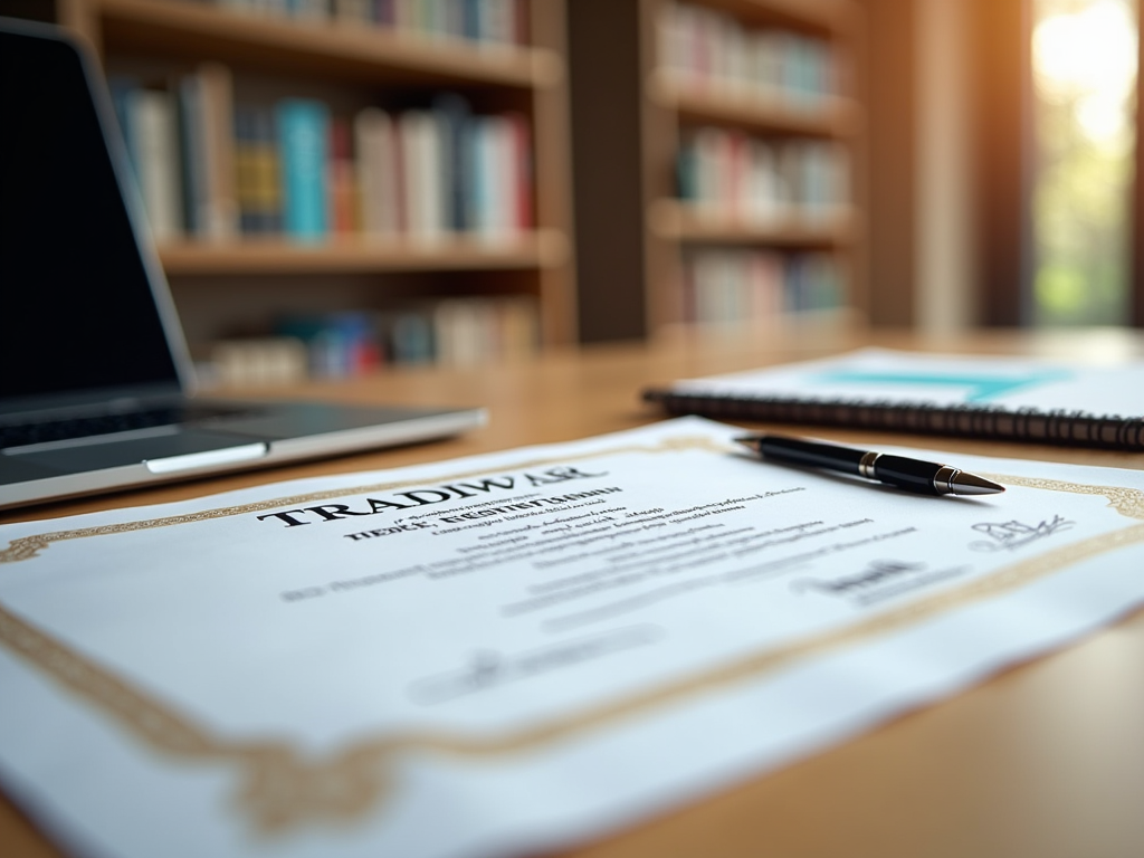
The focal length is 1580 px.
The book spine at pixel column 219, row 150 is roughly 0.04 m across.
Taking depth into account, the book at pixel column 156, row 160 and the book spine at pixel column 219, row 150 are 0.09 m apart.
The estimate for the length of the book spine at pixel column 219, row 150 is 0.26 m.
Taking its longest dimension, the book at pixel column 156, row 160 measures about 0.22 m.
